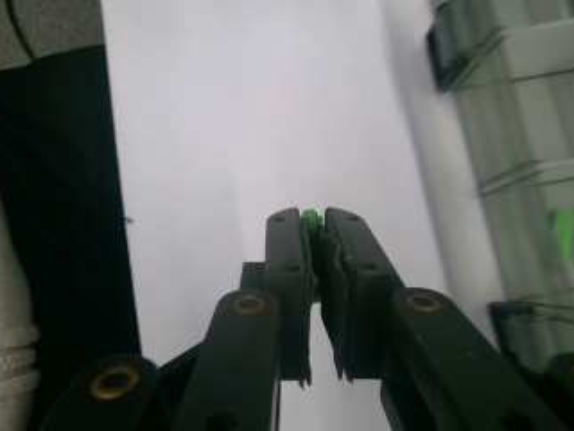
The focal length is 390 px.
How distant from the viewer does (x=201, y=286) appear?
0.530 feet

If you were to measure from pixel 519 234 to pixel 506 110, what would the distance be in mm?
44

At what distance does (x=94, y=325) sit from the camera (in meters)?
0.24

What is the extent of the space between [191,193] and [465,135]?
123mm

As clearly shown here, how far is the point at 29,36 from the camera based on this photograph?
83.1cm

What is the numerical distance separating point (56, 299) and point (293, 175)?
17.1 cm

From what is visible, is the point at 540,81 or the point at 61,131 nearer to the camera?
the point at 540,81

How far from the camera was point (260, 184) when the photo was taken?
168mm

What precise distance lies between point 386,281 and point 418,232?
104 mm

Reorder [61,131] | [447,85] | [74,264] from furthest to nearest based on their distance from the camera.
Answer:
[61,131]
[74,264]
[447,85]

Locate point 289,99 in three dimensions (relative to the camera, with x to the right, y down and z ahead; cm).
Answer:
(0.1, -5.2, 17.4)

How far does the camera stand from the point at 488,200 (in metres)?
0.16

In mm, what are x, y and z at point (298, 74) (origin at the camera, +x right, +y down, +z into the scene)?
(5, -64, 176)

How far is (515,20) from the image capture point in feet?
0.60

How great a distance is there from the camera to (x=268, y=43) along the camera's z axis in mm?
178

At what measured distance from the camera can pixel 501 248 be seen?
6.28 inches

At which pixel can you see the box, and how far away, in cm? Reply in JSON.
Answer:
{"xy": [524, 54], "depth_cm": 15.4}
